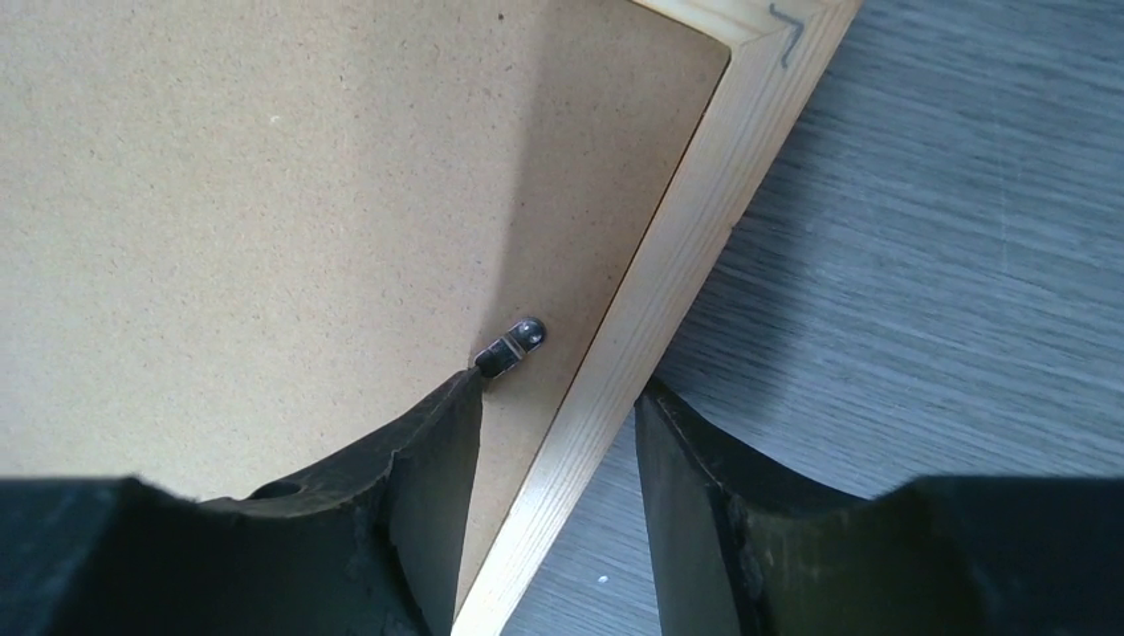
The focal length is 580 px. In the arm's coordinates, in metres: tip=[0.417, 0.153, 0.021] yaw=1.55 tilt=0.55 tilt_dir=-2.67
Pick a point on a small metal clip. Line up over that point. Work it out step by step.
Small metal clip: pixel (525, 337)
Where the gripper would land: (563, 369)
Gap right in the image ≈ -0.010 m
Gap up in the image ≈ 0.009 m
Image right, in the arm's axes = (cos(yaw), sin(yaw)) = (cos(1.55), sin(1.55)) = (0.021, 1.000)
Image up, in the arm's axes = (-sin(yaw), cos(yaw)) = (-1.000, 0.021)
Move = gap right × image right + gap up × image up = -0.010 × (0.021, 1.000) + 0.009 × (-1.000, 0.021) = (-0.009, -0.010) m
New position = tip + move = (0.417, 0.153) + (-0.009, -0.010) = (0.408, 0.143) m
Distance to move = √((-0.009)² + (-0.010)²) = 0.013 m
Lined up before moving (within 0.02 m)? 0.013 < 0.02, so yes
